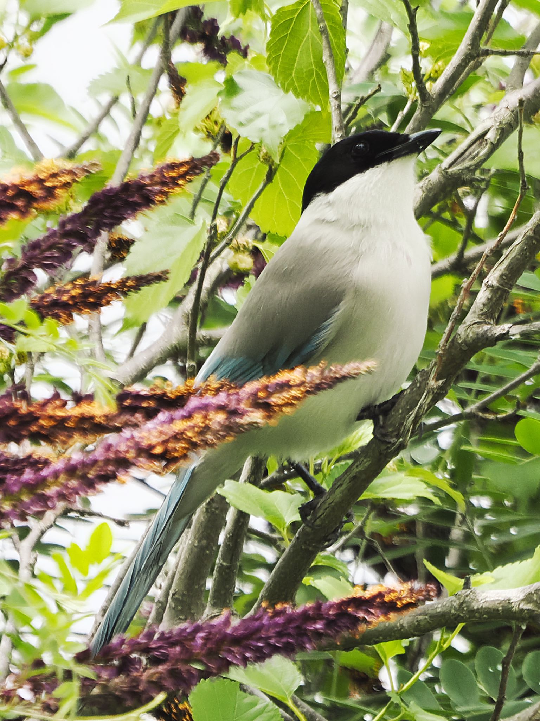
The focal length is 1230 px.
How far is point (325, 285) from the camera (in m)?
0.57
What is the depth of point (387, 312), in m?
0.55
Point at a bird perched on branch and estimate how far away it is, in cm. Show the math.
Pixel: (308, 324)
Edge pixels: (96, 652), (434, 130)
Size in the image = sqrt((434 - 96)**2 + (652 - 130)**2) = 622 px
Physical size ~ 29.0 cm
Depth = focal length * physical size / size in the image = 1230 * 29.0 / 622 = 57.3 cm
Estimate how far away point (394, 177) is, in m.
0.60
